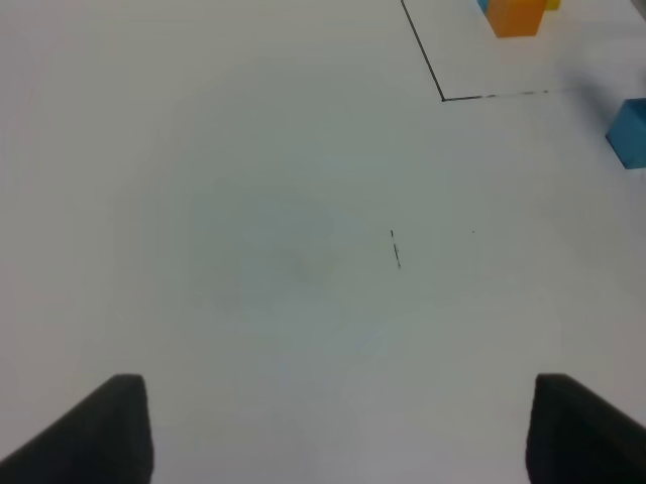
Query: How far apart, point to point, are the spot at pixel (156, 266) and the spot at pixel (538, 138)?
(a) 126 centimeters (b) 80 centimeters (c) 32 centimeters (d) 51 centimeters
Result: c
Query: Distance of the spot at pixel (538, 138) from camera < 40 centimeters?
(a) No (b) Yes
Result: a
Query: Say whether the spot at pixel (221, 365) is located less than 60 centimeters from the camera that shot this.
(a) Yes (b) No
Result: a
